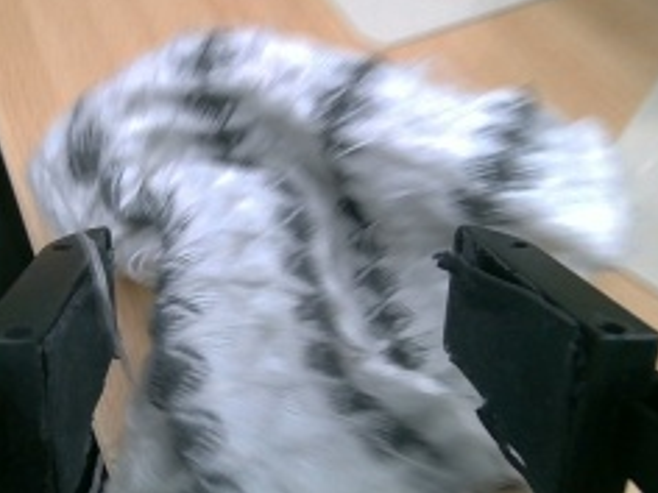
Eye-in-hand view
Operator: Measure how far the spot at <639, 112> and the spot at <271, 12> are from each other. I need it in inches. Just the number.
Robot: 4.9
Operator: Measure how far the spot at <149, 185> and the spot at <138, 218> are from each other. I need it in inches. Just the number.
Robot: 0.3
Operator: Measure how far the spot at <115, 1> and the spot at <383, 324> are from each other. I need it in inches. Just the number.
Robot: 5.8
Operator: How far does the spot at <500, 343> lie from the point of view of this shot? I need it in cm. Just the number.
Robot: 8.8
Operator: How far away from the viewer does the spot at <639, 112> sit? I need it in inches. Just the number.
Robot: 8.4
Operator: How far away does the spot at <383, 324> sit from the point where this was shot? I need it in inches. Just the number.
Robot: 5.1
